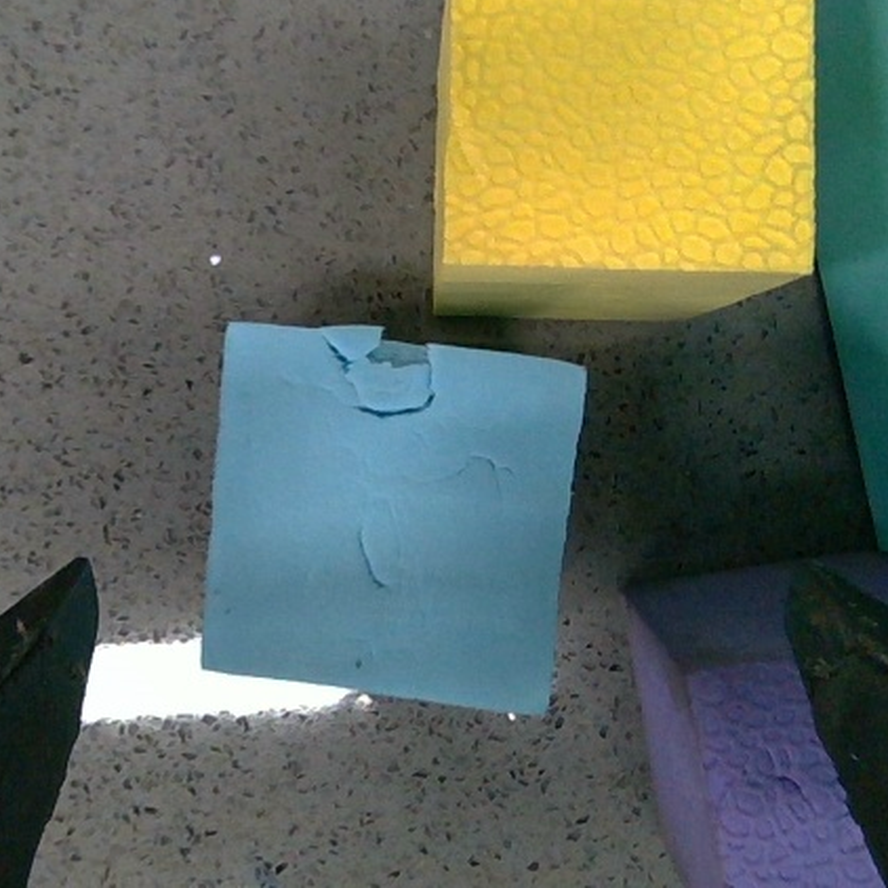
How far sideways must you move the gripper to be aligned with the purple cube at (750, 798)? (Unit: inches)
Probably 2.1 inches to the right.
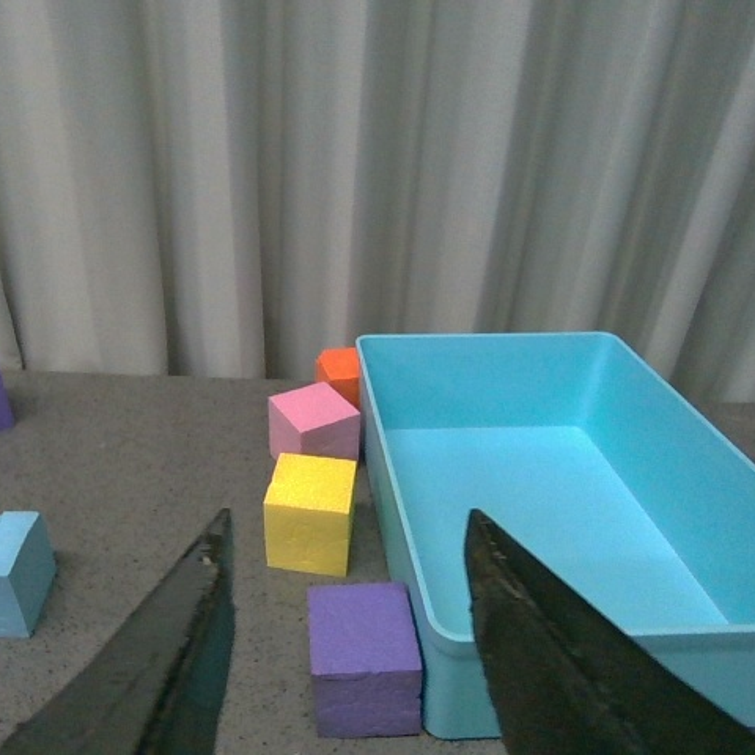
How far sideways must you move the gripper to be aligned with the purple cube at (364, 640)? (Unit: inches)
Probably 1.3 inches to the right.
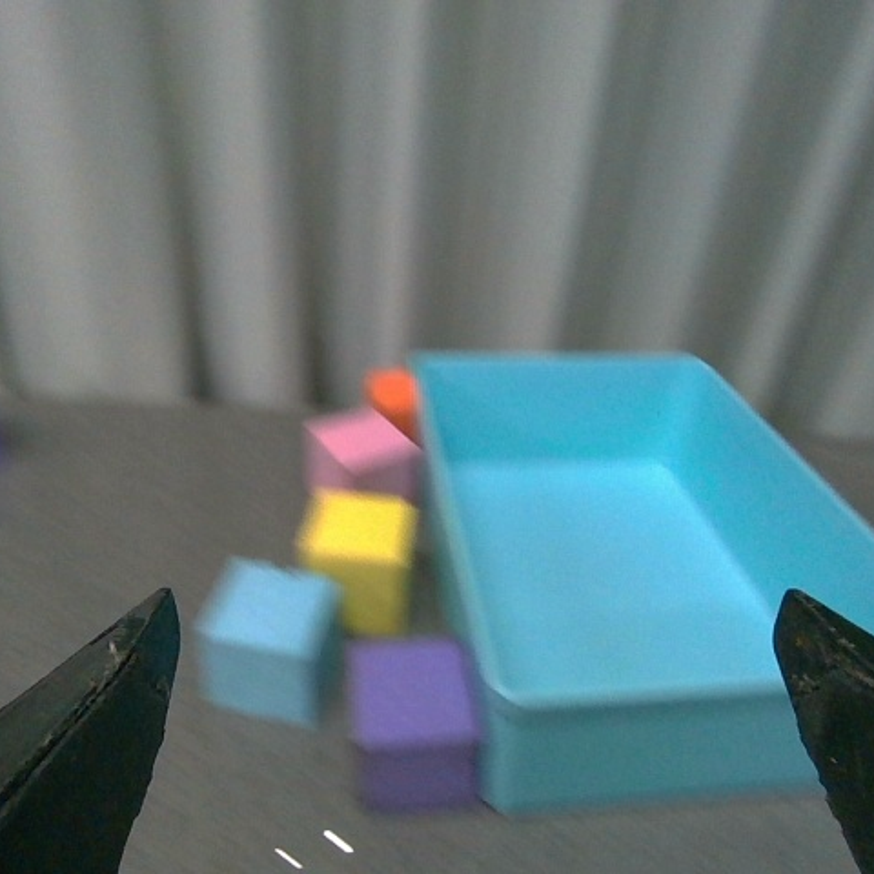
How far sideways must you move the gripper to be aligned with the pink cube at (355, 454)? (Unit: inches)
Probably 1.6 inches to the left.
